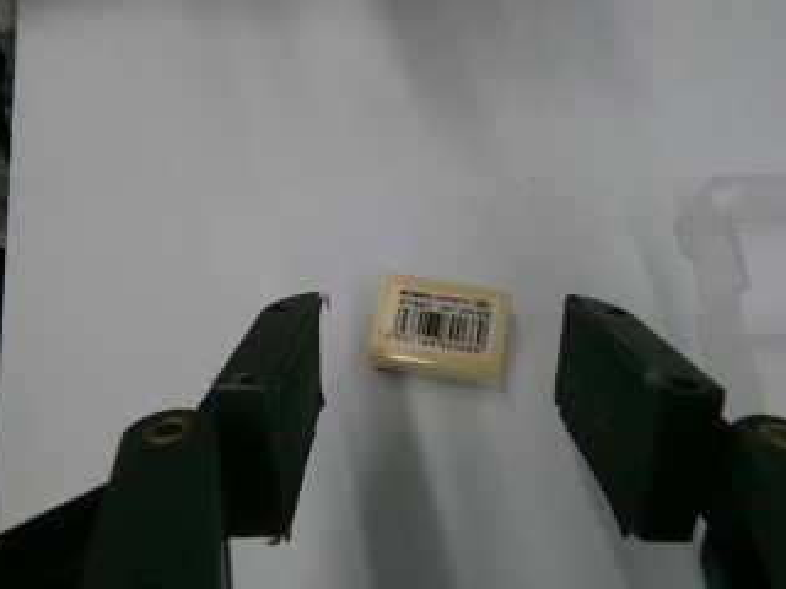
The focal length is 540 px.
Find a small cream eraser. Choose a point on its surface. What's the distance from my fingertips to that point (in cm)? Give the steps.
Where the fingertips would meet: at (429, 325), depth ≈ 11.2 cm
Small cream eraser: at (440, 320), depth ≈ 13.1 cm
Ahead = object depth - fingertip depth = 13.1 - 11.2 = 1.9 cm
Right of the fingertips ≈ 0.4 cm
Down from the fingertips ≈ 0.0 cm
Distance = √(ahead² + right² + down²) = √(1.9² + 0.4² + 0.0²) = 1.9 cm
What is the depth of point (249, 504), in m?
0.074
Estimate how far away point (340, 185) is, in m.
0.163
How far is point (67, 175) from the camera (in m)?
0.172
